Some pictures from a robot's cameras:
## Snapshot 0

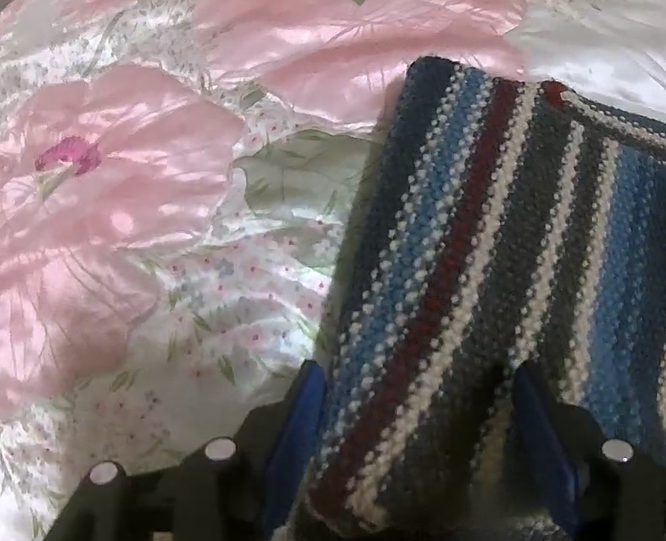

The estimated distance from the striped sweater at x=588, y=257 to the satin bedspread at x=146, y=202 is 182mm.
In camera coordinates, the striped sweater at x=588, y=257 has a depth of 132mm.
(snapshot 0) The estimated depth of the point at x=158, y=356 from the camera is 143mm.
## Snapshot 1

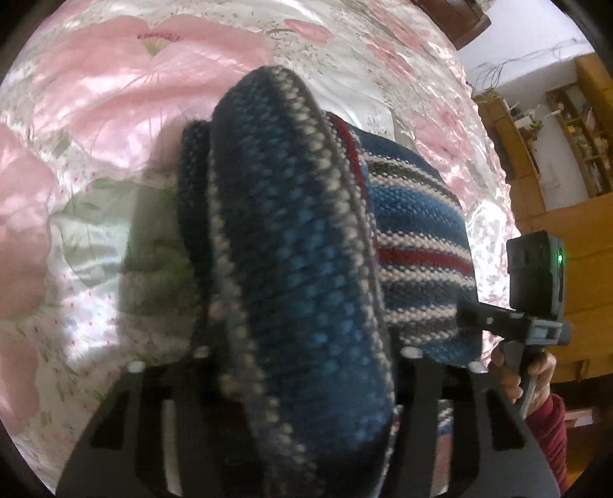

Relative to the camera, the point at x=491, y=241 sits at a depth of 406mm.
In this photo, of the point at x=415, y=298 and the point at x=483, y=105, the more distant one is the point at x=483, y=105.
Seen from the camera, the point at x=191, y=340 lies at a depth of 95mm.
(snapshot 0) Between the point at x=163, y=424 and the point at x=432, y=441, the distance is 92mm.
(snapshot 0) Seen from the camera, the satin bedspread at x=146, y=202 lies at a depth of 171mm.
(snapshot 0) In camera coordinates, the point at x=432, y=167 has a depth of 147mm.
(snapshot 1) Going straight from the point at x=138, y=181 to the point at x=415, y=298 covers 150mm.
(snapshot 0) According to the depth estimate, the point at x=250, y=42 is 207mm from the camera.
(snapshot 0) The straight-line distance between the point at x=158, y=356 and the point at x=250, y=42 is 169mm.
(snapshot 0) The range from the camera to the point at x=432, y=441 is 110mm.
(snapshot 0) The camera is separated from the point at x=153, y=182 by 175mm.
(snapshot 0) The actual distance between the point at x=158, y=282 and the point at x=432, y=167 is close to 114mm.
